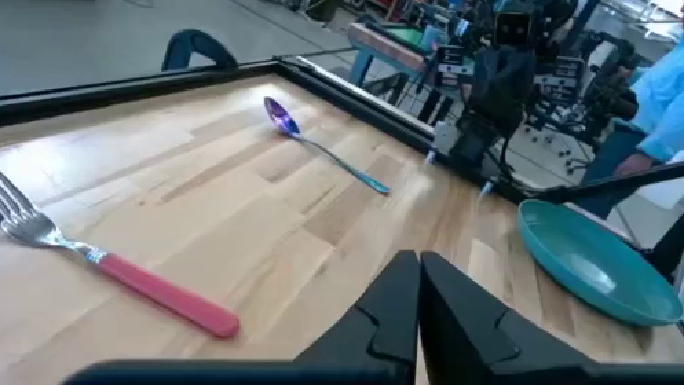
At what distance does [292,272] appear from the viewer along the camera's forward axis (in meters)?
0.361

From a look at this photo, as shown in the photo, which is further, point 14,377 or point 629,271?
point 629,271

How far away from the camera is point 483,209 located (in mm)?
640

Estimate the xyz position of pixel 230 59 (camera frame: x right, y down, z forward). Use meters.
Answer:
(-0.157, -0.189, 0.654)

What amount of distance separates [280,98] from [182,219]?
1.199 ft

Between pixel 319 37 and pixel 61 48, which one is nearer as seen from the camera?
pixel 61 48

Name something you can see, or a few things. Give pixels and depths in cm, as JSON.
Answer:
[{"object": "table", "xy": [395, 231], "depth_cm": 48.5}]

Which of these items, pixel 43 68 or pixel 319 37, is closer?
pixel 43 68

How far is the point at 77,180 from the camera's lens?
0.358 m

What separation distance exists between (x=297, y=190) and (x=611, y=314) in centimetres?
40.5

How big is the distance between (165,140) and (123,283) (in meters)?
0.199

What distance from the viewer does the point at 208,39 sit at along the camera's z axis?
2.116 feet

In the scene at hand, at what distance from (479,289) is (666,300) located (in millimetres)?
648

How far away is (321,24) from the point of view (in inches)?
185.75

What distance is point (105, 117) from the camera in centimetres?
45.0

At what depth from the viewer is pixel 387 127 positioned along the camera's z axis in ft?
2.483

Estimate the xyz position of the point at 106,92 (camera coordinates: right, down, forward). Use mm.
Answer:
(-235, -100, 470)

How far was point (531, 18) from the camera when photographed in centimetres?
59.5
